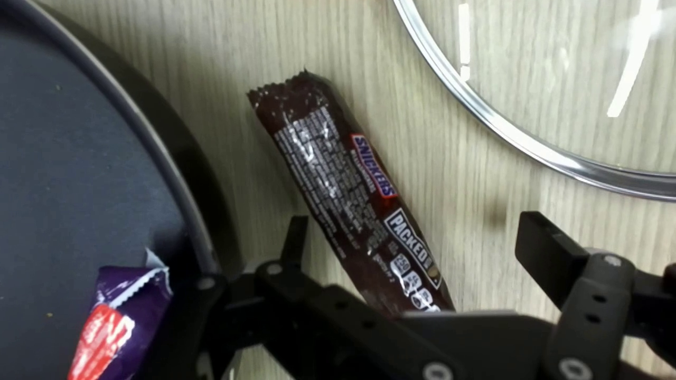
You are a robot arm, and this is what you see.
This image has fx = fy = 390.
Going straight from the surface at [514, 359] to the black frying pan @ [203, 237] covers 9 centimeters.
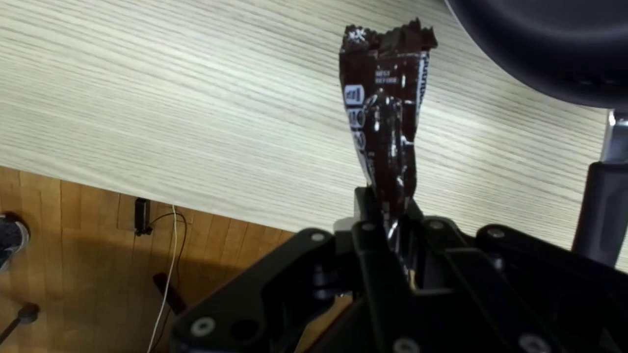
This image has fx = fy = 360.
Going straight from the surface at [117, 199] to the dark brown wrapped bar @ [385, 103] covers 122 centimeters.
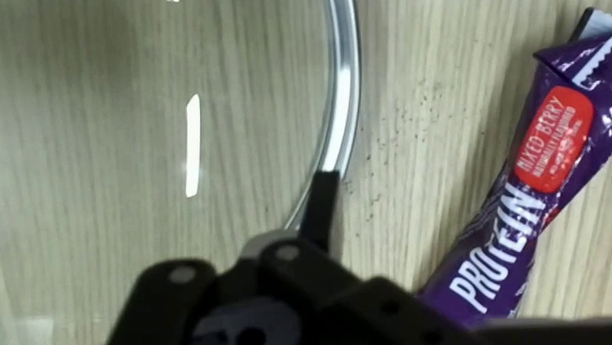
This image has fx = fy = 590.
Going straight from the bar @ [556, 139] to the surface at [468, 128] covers 4 centimeters.
